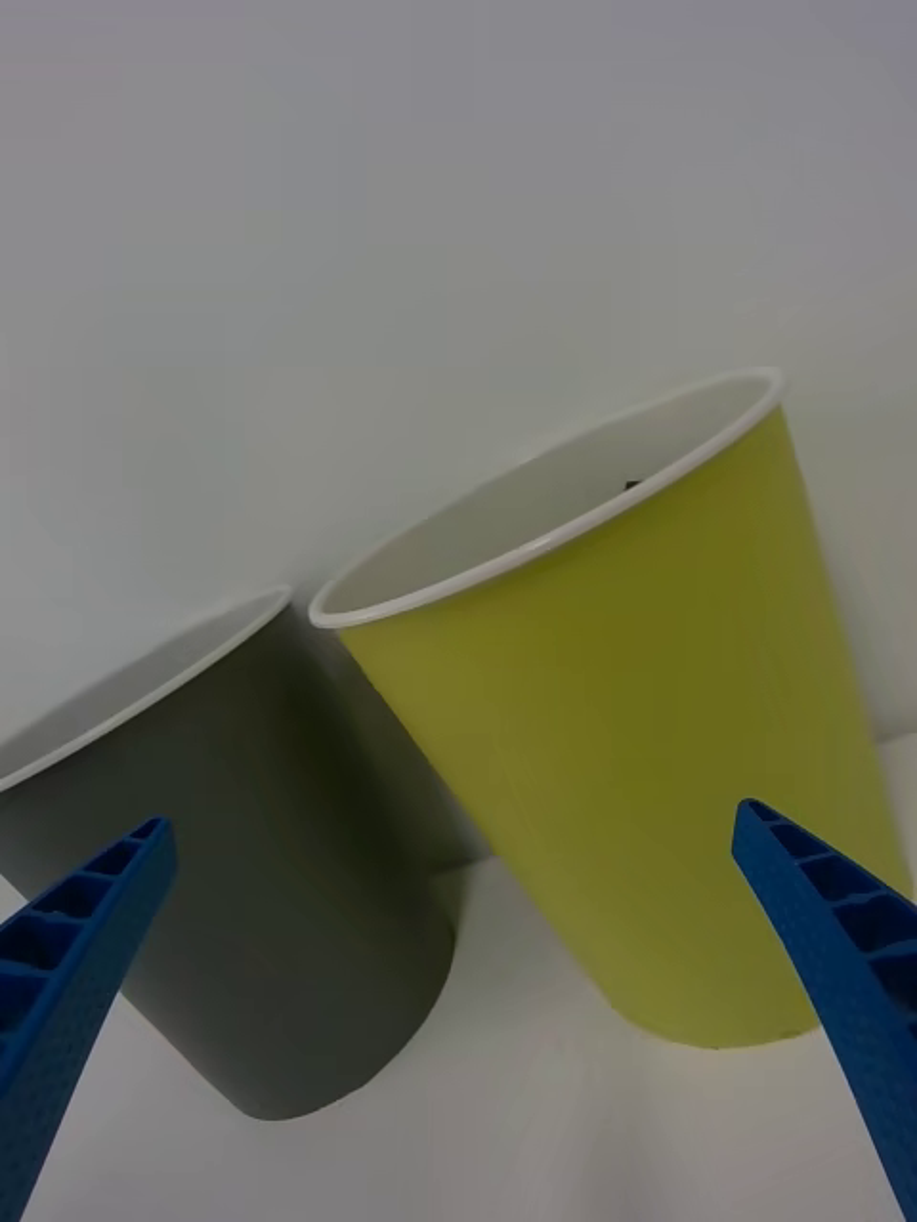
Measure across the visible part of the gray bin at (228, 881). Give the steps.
Physical span: about 28.9 cm
Edges: (102, 680), (400, 1050)
Apparent span = sqrt((400 - 102)^2 + (1050 - 680)^2) = 475 px
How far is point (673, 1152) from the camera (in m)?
0.27
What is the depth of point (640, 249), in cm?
34.9
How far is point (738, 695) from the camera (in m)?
0.25
